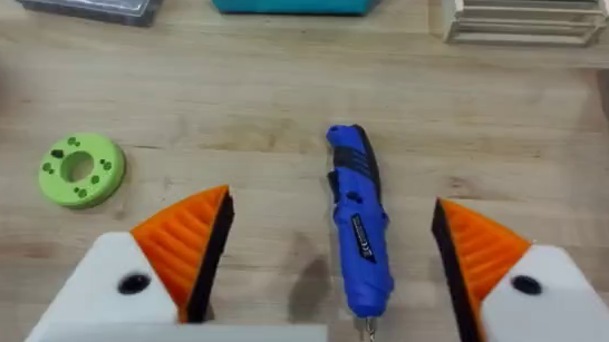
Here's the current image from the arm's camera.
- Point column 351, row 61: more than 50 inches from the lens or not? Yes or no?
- no
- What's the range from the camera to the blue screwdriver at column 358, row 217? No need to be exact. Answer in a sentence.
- The depth is 16 inches.
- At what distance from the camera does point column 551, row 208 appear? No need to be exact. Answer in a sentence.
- The depth is 17 inches.
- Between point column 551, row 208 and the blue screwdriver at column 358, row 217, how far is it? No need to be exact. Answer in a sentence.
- It comes to 9 inches.
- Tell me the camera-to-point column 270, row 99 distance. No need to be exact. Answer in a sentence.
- That's 20 inches.
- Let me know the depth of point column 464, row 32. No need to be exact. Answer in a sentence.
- The depth is 20 inches.
